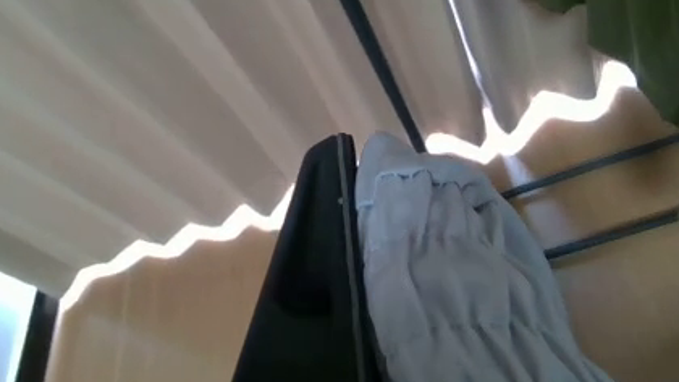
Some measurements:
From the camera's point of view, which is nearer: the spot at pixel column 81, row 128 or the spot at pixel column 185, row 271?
the spot at pixel column 81, row 128
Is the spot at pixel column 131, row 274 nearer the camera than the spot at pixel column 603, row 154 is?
no
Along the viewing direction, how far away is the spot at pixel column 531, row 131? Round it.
124 cm
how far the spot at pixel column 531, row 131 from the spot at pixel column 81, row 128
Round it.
100 cm
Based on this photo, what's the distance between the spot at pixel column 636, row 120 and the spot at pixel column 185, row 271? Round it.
119 cm
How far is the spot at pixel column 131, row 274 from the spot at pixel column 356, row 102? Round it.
91 cm
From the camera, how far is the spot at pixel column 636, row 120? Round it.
116 cm
